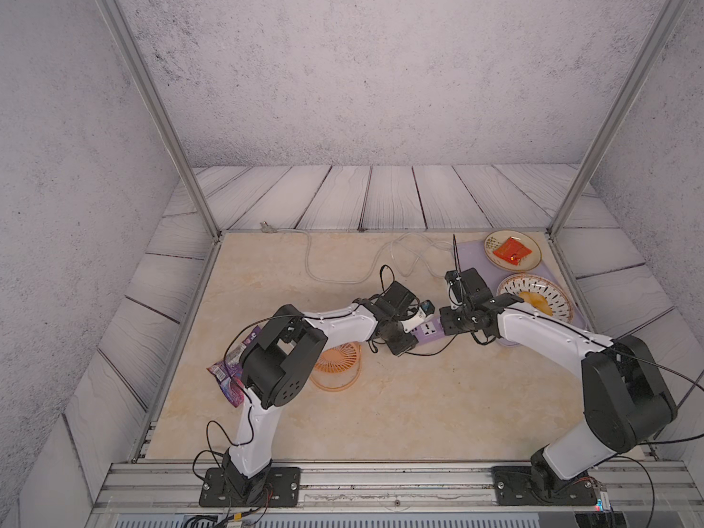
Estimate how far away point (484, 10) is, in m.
0.785
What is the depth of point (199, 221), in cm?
118.7
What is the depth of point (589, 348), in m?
0.494
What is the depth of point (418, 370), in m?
0.913
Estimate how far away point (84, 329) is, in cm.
69.5
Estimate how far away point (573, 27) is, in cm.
80.7
